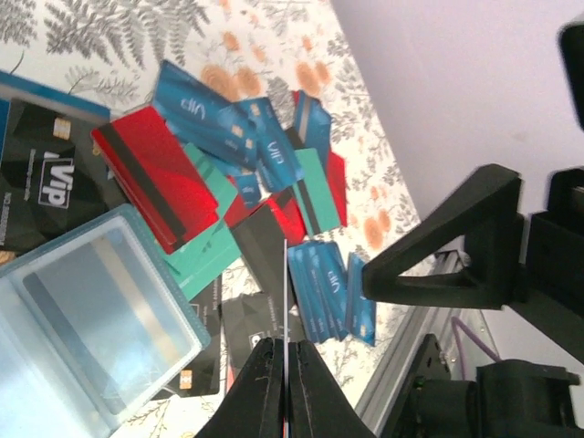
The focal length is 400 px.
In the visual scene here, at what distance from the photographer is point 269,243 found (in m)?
0.332

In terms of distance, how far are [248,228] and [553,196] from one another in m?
0.208

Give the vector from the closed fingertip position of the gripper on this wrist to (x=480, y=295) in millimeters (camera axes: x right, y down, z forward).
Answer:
(85, 0, 82)

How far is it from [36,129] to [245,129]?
0.167m

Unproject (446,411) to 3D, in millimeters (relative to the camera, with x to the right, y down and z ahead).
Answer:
(156, 194, 402)

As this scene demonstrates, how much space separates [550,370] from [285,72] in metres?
0.383

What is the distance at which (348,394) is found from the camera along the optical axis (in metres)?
0.371

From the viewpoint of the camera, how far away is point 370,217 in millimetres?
485

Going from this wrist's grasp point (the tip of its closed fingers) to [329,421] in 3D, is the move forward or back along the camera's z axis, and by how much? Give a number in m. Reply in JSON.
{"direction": "back", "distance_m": 0.038}

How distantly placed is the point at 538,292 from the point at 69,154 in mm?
249

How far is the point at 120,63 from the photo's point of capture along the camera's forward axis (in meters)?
0.266

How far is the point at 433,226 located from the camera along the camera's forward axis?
15.7cm

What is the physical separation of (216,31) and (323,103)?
0.157 metres

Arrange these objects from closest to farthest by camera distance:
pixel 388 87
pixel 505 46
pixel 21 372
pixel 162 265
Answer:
pixel 21 372 → pixel 162 265 → pixel 505 46 → pixel 388 87

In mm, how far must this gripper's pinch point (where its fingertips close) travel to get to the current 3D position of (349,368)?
311

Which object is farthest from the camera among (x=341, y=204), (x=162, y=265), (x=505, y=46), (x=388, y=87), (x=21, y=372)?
(x=388, y=87)

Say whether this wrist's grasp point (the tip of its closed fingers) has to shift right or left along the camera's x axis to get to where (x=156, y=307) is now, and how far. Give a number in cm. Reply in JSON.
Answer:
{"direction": "left", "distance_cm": 7.7}

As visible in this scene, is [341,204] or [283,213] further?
[341,204]

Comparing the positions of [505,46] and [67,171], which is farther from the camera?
[505,46]

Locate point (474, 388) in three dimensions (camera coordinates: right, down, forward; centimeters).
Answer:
(18.5, 17.2, 40.5)

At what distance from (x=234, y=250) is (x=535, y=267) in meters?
0.195

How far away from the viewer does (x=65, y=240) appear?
204 mm

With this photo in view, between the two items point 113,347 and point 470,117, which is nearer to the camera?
point 113,347

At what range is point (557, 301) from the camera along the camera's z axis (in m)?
0.161

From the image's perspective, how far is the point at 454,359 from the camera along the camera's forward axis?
55.2 cm

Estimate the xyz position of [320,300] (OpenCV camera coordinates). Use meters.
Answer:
(0.026, 0.075, 0.364)

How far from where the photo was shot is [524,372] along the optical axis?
0.365 metres
